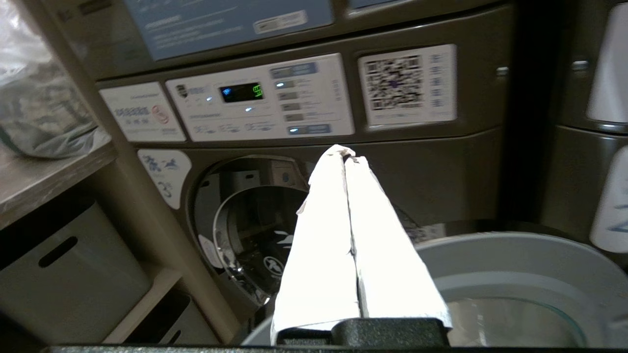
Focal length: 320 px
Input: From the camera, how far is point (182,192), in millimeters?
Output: 649 mm
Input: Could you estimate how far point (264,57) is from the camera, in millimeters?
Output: 407 mm
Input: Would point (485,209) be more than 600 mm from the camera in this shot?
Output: no
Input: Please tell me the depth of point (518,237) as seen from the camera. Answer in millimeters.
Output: 281 mm
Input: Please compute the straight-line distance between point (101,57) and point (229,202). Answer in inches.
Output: 12.8 in
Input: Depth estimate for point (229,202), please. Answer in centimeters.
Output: 62.8 cm
